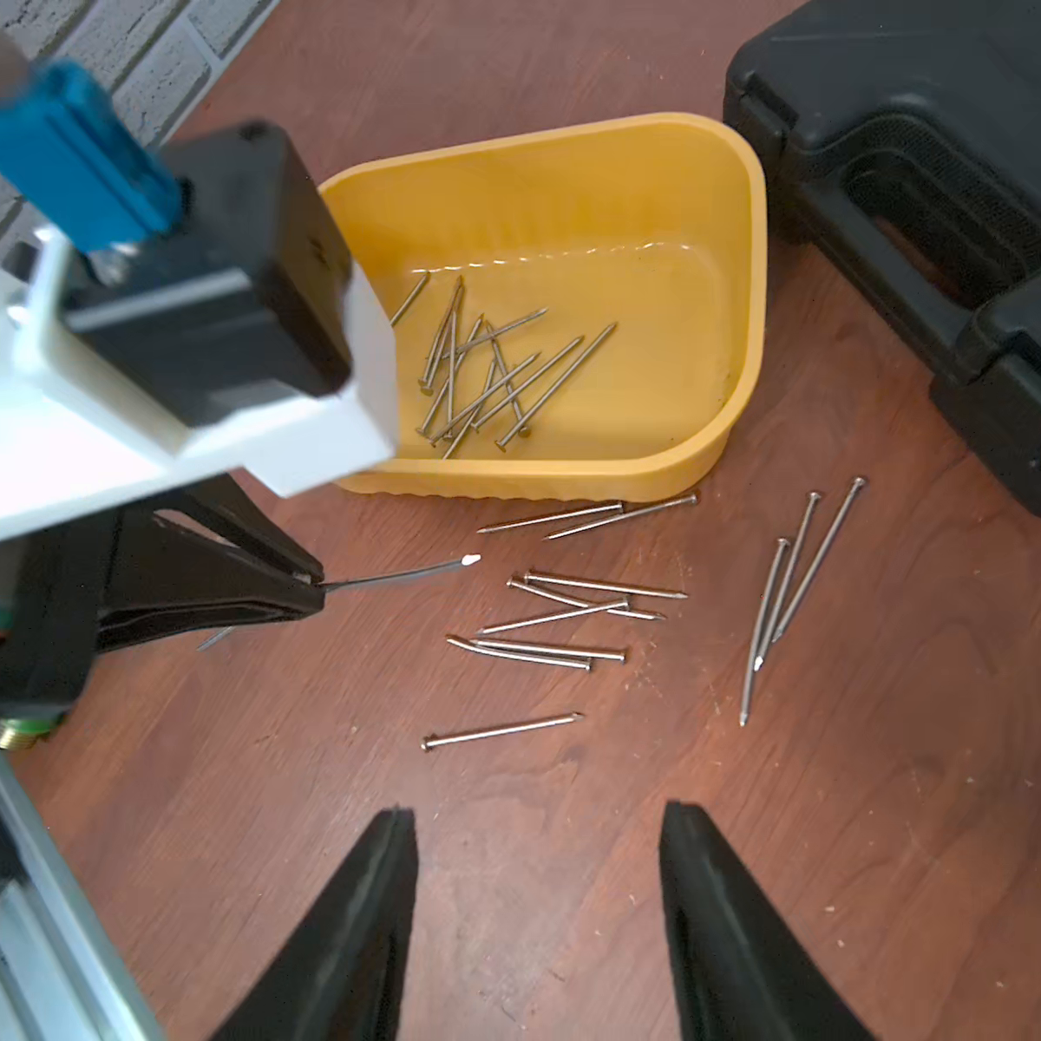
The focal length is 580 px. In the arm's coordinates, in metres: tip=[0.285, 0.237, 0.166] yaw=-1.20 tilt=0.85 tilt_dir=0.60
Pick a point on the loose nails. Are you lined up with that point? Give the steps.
Loose nails: at (559, 617)
Spot straight below the gripper: (640, 787)
Offset right in the image ≈ -0.034 m
Offset up in the image ≈ 0.067 m
Image right, in the arm's axes = (cos(yaw), sin(yaw)) = (cos(-1.20), sin(-1.20)) = (0.362, -0.932)
Image up, in the arm's axes = (-sin(yaw), cos(yaw)) = (0.932, 0.362)
Move = offset right · image right + offset up · image up = -0.034 · (0.362, -0.932) + 0.067 · (0.932, 0.362) = (0.050, 0.056) m
Target = tip + move = (0.285, 0.237) + (0.050, 0.056) = (0.335, 0.293) m
Length of the move = √(0.050² + 0.056²) = 0.075 m
Lined up (within 0.02 m)? 0.075 ≥ 0.02, so no
